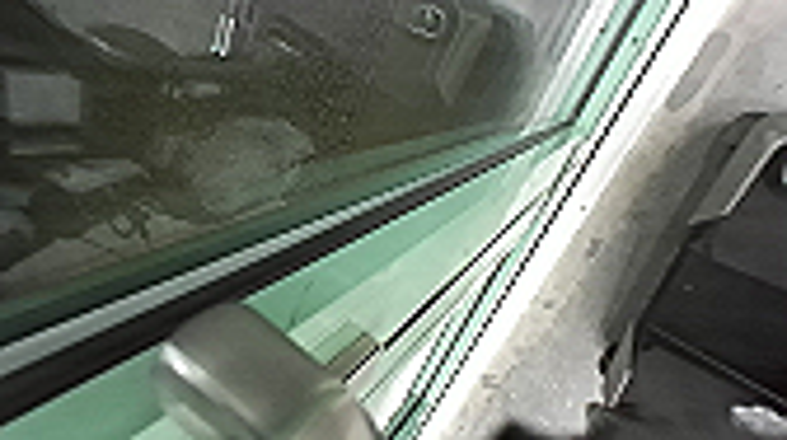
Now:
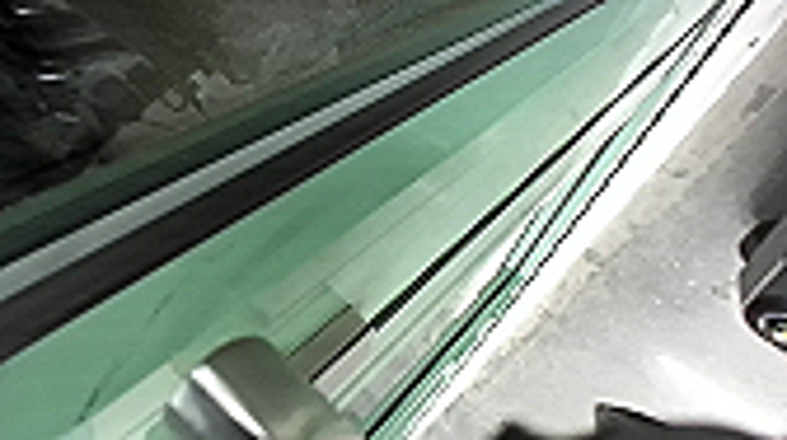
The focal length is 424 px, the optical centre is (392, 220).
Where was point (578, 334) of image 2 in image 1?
out of view
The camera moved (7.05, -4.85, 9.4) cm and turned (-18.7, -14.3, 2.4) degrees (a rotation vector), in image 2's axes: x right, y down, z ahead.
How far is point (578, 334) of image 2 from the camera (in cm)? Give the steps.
In image 1: out of view, so can't triangulate
Depth by eye ≈ 114.3 cm
